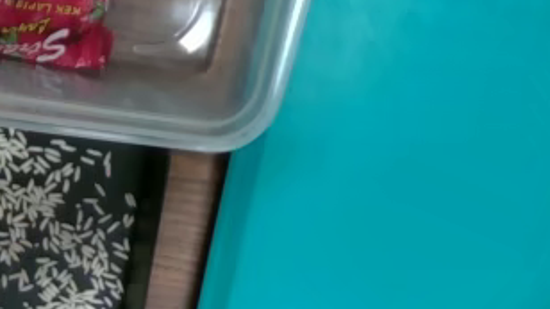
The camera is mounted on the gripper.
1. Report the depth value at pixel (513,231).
Roughly 31.2 centimeters
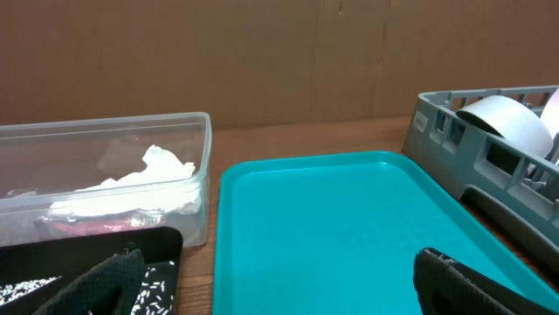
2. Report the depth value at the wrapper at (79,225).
Roughly 26.9 centimeters
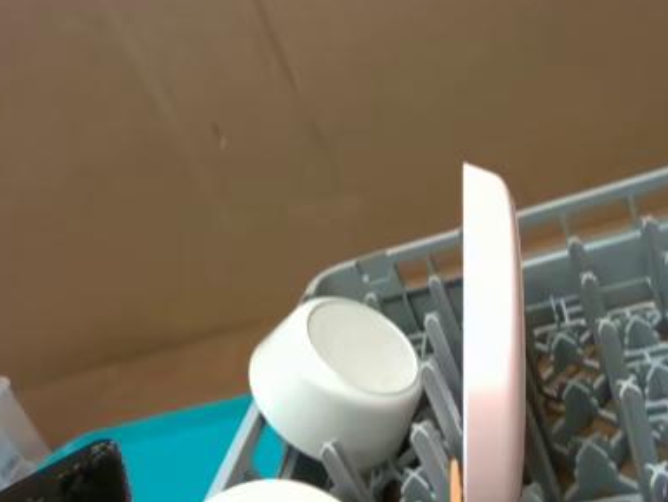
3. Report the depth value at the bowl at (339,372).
Roughly 33.4 centimeters
